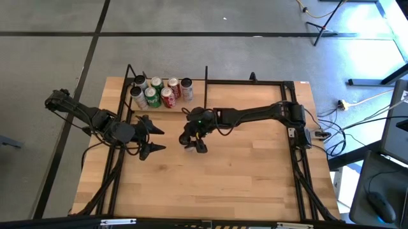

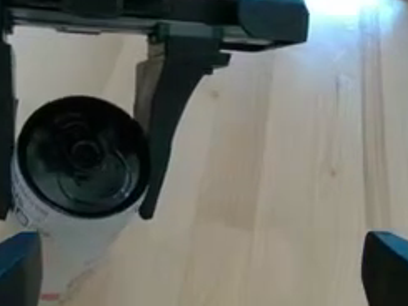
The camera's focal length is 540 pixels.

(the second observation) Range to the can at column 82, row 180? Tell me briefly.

It's roughly 212 mm from the lens.

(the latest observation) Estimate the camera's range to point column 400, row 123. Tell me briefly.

Roughly 549 mm.

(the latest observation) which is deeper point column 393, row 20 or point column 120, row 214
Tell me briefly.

Point column 393, row 20 is further.

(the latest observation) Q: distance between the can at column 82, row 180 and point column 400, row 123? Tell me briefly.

It comes to 415 mm.

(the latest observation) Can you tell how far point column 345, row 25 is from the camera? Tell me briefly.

I'd estimate 615 mm.

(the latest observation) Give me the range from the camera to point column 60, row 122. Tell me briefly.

Depth: 218 mm.

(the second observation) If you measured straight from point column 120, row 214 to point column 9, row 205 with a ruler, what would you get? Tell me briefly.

Around 54 mm, point to point.

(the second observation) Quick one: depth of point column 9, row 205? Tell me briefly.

Somewhere near 225 mm.

